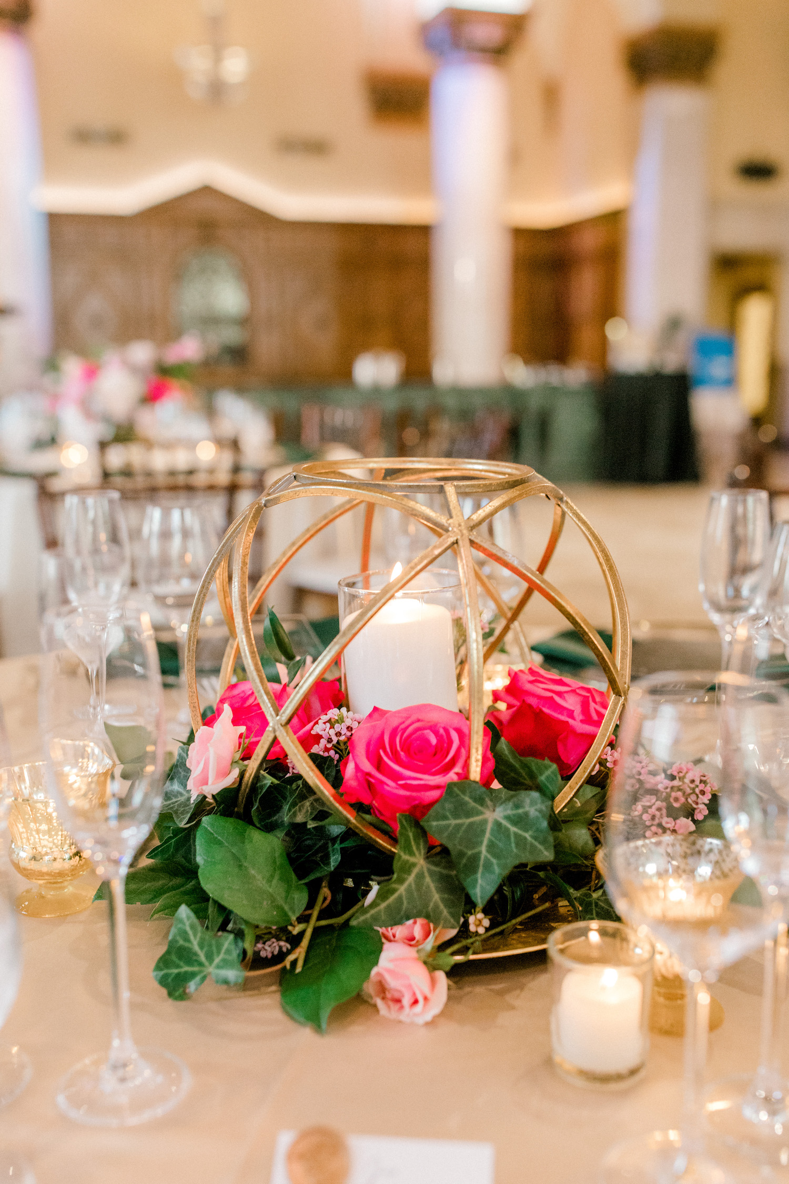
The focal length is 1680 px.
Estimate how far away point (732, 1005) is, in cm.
92.3
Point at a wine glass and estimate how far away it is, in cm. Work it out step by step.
Location: (110, 841)
Edges: (117, 617), (124, 1125)
Apparent size = sqrt((124 - 117)^2 + (1125 - 617)^2) = 508 px
Real size ≈ 25.9 cm
Distance = focal length * real size / apparent size = 1680 * 25.9 / 508 = 85.7 cm
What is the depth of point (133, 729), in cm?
86.7
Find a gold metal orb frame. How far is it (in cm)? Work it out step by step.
Location: (448, 539)
Edges: (193, 613), (615, 571)
Apparent size = sqrt((615 - 193)^2 + (613 - 571)^2) = 424 px
Real size ≈ 24.3 cm
Distance = focal length * real size / apparent size = 1680 * 24.3 / 424 = 96.3 cm
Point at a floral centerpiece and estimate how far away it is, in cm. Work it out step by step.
Location: (350, 882)
Edges: (127, 896), (606, 783)
Apparent size = sqrt((606 - 127)^2 + (896 - 783)^2) = 492 px
Real size ≈ 27.0 cm
Distance = focal length * real size / apparent size = 1680 * 27.0 / 492 = 92.2 cm
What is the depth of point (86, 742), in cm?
86.0
